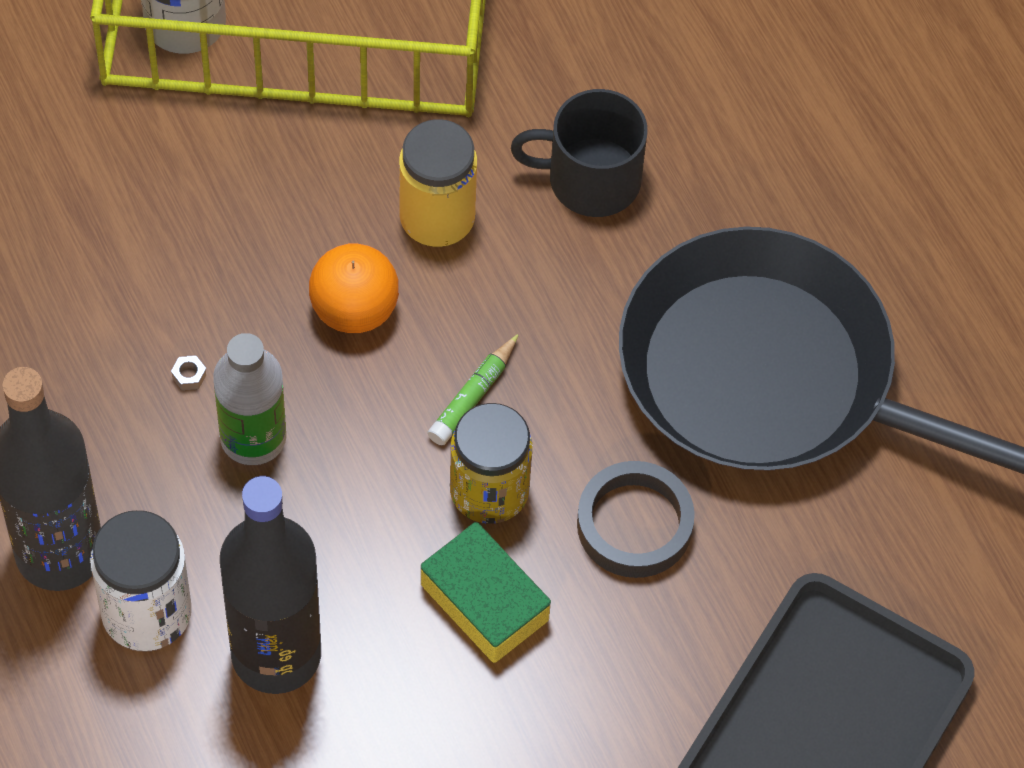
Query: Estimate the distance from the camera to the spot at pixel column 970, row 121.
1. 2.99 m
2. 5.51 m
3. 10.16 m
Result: 1
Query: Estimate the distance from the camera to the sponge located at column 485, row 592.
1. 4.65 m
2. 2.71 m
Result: 2
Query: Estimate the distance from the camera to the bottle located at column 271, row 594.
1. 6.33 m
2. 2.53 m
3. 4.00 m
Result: 2
